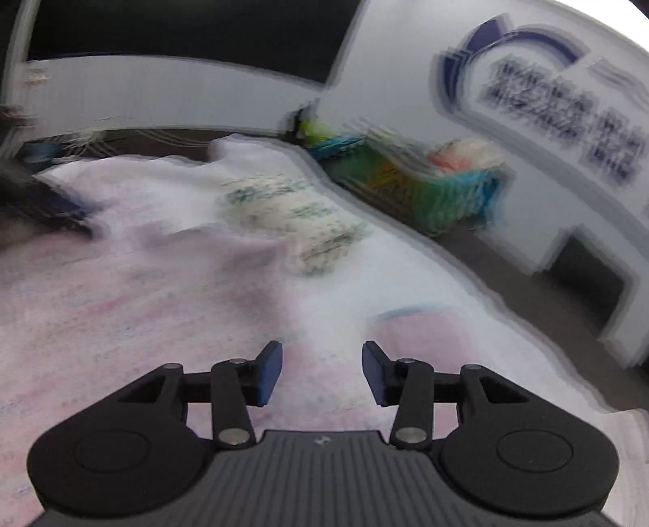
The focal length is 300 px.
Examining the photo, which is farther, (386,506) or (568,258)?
(568,258)

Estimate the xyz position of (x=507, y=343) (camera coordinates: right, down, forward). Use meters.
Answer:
(0.255, 0.092, 0.355)

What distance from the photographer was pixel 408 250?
18.57 inches

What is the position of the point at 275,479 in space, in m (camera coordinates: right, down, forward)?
(-0.008, 0.037, 0.046)

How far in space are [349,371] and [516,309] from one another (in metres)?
0.419

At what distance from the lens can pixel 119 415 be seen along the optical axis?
0.055m

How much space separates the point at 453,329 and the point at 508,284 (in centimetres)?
40.1

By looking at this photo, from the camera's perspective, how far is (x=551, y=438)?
4.6cm

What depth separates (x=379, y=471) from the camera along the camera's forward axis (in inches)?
1.88

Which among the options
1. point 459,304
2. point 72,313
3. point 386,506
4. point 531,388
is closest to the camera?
point 386,506

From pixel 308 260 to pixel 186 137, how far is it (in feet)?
1.608

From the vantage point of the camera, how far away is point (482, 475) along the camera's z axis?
1.65 inches

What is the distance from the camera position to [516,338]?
36.9 centimetres

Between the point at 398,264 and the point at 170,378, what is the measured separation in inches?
14.80

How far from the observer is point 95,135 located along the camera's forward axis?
0.459m

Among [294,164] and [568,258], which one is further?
[568,258]

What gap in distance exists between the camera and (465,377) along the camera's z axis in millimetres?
83

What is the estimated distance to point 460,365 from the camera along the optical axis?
0.245 metres

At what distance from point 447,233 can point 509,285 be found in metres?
0.186

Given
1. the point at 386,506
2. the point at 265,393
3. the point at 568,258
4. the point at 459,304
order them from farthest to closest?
the point at 568,258
the point at 459,304
the point at 265,393
the point at 386,506

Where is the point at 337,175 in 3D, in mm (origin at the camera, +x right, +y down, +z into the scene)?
(36, -231, 668)

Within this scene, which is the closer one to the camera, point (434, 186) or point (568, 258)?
point (434, 186)

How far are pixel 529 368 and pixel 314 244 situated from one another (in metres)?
0.332
